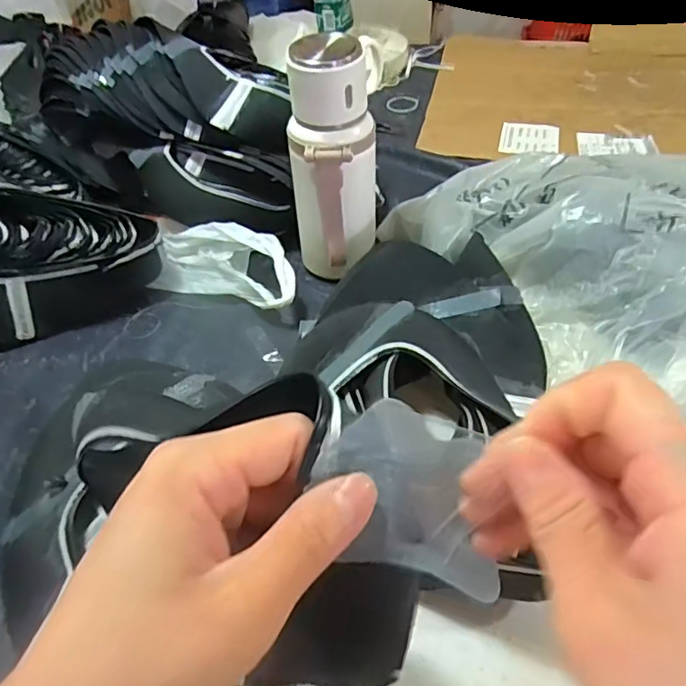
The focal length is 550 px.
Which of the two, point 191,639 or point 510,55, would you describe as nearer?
point 191,639

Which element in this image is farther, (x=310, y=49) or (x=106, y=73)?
(x=106, y=73)

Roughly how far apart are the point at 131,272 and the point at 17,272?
0.100 metres

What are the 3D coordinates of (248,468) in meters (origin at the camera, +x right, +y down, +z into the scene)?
(-0.030, 0.039, 0.172)

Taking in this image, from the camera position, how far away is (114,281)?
0.550 m

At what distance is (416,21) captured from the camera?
72.48 inches

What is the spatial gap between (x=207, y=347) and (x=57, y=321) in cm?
15.2

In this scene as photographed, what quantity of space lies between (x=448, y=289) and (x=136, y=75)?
16.08 inches

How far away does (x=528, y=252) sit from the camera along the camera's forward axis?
486 millimetres

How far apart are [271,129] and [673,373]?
44.7cm

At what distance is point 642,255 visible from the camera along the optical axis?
1.370ft

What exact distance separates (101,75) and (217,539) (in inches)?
22.64

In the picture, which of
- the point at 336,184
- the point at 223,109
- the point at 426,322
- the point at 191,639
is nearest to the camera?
the point at 191,639

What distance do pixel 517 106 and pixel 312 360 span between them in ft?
2.045

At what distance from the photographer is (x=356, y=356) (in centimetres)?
41.9

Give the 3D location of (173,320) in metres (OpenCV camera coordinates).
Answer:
(-0.169, -0.023, 0.546)

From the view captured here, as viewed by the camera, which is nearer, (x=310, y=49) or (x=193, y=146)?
(x=310, y=49)

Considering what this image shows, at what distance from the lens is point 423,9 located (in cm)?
184.3

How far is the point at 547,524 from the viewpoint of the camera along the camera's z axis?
15.9 cm

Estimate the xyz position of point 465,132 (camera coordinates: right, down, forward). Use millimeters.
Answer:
(177, -304, 790)

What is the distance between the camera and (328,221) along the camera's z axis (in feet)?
1.716

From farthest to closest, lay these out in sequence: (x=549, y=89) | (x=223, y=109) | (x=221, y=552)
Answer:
(x=549, y=89) > (x=223, y=109) > (x=221, y=552)

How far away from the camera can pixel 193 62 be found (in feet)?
1.880
